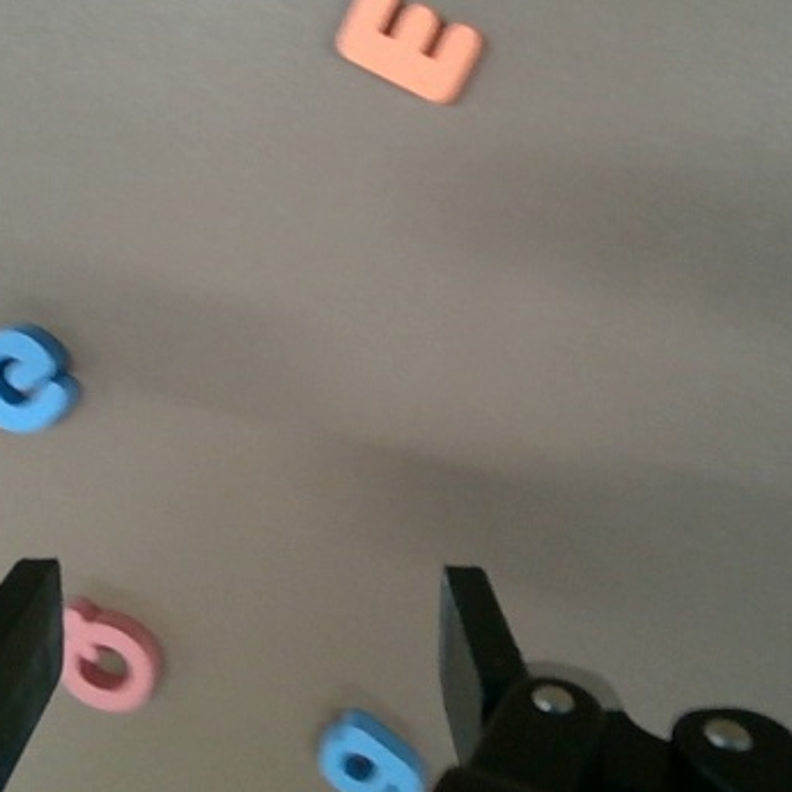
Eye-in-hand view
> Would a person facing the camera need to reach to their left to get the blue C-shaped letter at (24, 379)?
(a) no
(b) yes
(a) no
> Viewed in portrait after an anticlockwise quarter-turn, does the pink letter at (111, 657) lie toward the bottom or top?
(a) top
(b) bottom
(b) bottom
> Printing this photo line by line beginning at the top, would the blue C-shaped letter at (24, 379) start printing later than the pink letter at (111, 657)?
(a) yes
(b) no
(b) no
